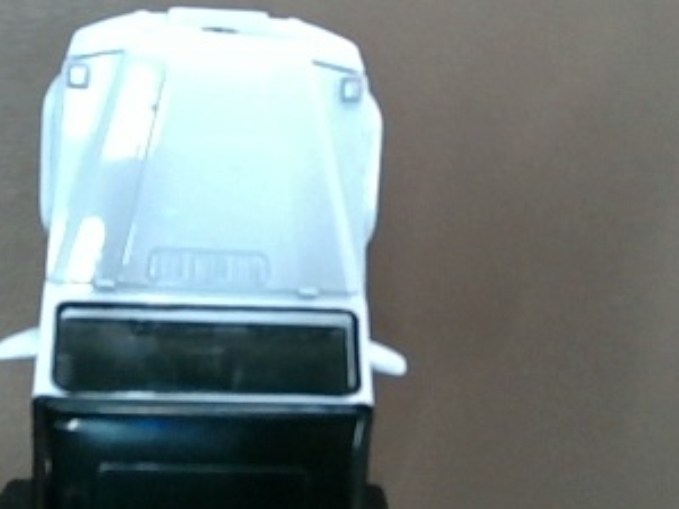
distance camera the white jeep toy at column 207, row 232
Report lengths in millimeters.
126 mm
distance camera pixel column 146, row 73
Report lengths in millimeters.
125 mm
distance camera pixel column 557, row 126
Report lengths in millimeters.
166 mm
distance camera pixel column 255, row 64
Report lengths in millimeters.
127 mm
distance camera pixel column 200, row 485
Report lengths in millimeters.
122 mm
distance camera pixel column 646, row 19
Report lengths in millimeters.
164 mm
